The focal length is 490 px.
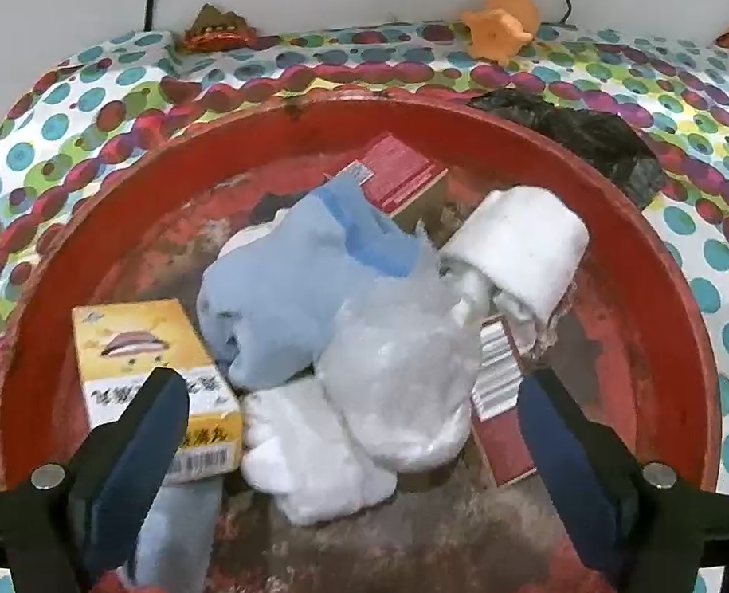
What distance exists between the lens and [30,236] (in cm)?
27.1

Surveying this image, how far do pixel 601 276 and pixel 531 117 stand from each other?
4.00 inches

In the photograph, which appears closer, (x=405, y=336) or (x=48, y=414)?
(x=405, y=336)

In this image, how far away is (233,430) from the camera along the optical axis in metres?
0.16

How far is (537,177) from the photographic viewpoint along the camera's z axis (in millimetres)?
257

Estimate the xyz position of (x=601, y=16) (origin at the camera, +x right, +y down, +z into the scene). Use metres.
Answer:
(0.234, -0.263, 0.377)

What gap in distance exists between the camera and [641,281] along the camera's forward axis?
0.715 feet

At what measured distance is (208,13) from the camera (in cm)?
35.5

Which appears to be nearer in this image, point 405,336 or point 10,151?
point 405,336

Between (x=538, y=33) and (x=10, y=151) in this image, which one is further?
(x=538, y=33)

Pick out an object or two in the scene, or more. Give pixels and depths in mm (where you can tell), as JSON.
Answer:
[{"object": "blue cloth", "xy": [284, 308], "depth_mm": 163}, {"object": "yellow box", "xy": [148, 364]}, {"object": "clear plastic bag", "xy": [403, 372]}, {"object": "white roll", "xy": [531, 245], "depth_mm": 199}, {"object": "red round basin", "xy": [686, 308], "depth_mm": 189}]

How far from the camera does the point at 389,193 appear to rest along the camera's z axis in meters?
0.22

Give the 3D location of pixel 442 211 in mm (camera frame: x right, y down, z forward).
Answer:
(44, -47, 269)

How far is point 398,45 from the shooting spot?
1.203ft

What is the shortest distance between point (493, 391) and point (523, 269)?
0.06m

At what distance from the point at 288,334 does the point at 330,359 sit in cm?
1.9

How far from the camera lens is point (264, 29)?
387 mm

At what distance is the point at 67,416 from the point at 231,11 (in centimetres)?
34.9
